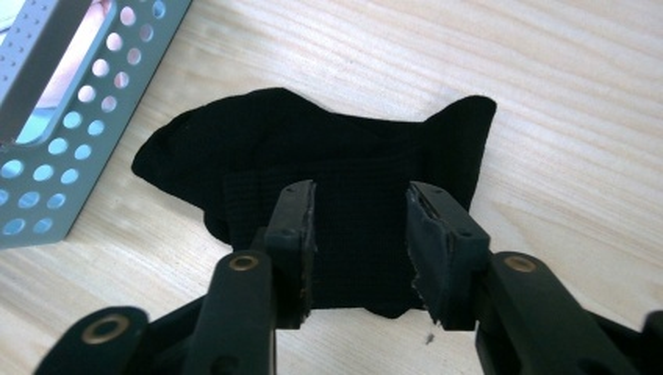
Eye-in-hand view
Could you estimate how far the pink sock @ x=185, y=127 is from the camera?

I can't answer that: there isn't a pink sock in the photo.

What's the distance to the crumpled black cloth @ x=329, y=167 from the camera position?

The depth is 18.2 cm.

